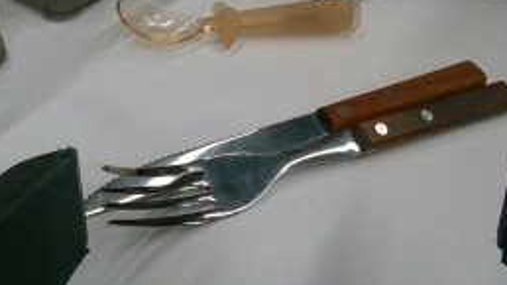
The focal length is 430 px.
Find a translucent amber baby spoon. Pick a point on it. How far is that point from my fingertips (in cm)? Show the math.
Where the fingertips would meet: at (289, 164), depth ≈ 11.4 cm
Translucent amber baby spoon: at (160, 24), depth ≈ 22.4 cm
Forward = object depth - fingertip depth = 22.4 - 11.4 = 11.0 cm
Right of the fingertips ≈ -5.9 cm
Down from the fingertips ≈ -6.6 cm
Total distance = √(forward² + right² + down²) = √(11.0² + (-5.9)² + (-6.6)²) = 14.1 cm
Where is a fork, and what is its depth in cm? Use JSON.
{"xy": [203, 189], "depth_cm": 15.7}
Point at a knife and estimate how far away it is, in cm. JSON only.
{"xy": [460, 77], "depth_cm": 21.1}
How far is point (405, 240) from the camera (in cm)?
16.0
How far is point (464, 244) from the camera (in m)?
0.162
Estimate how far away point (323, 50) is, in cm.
23.1
